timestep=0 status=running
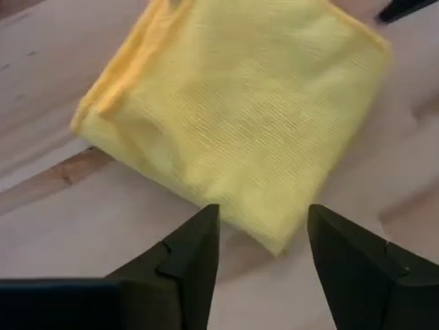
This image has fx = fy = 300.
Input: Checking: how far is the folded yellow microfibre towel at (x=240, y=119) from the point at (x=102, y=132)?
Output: About 0.076 metres
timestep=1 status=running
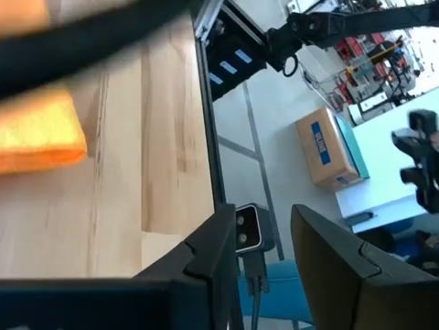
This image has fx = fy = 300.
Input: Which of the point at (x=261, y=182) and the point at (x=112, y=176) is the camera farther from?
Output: The point at (x=261, y=182)
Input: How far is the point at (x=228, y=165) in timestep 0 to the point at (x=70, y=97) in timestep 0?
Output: About 0.106 metres
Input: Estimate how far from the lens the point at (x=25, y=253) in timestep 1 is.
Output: About 0.191 metres
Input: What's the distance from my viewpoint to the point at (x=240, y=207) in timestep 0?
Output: About 0.166 metres
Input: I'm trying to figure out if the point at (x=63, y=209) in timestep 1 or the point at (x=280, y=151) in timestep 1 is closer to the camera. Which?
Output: The point at (x=63, y=209) in timestep 1
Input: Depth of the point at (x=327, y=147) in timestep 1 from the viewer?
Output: About 2.876 metres
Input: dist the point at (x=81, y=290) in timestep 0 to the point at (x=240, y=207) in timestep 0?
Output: About 0.134 metres
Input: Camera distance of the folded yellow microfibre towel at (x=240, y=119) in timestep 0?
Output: About 0.169 metres
